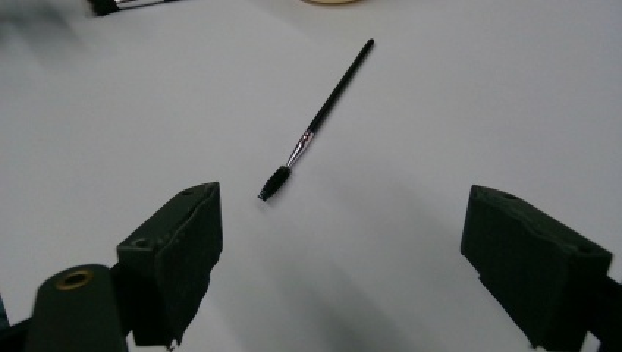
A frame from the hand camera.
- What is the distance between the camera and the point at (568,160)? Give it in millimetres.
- Approximately 176 mm.
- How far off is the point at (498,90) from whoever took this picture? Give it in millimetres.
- Approximately 215 mm.
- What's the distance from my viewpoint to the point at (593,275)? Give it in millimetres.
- Approximately 62 mm.
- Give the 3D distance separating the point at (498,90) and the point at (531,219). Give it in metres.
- Approximately 0.174 m.
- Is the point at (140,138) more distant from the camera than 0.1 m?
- Yes.
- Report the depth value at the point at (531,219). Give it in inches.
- Approximately 2.9 in.
